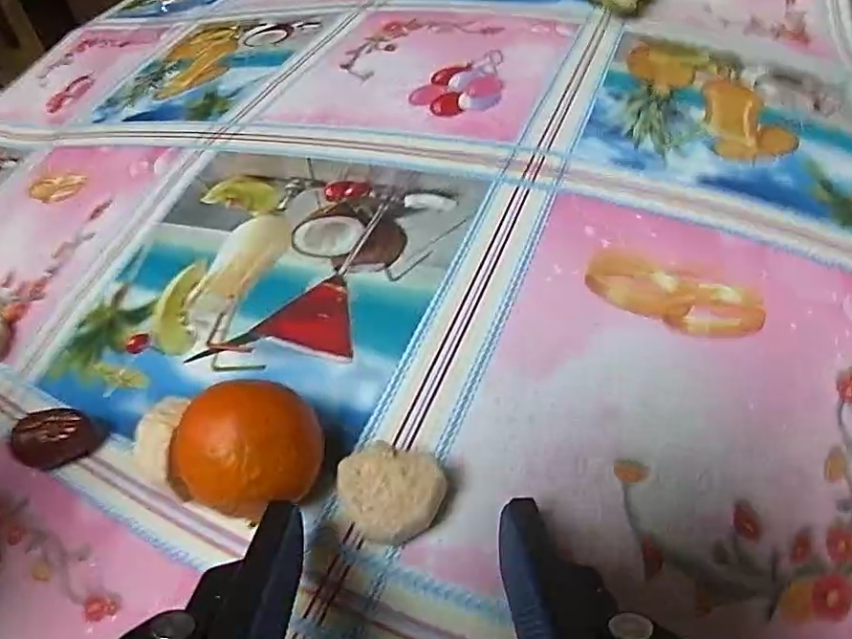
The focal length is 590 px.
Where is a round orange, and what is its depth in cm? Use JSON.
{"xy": [248, 445], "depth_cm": 11.7}
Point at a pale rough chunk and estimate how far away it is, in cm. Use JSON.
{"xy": [391, 492], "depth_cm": 12.2}
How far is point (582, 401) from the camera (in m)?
0.140
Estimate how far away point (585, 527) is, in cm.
12.3
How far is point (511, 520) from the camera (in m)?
0.111
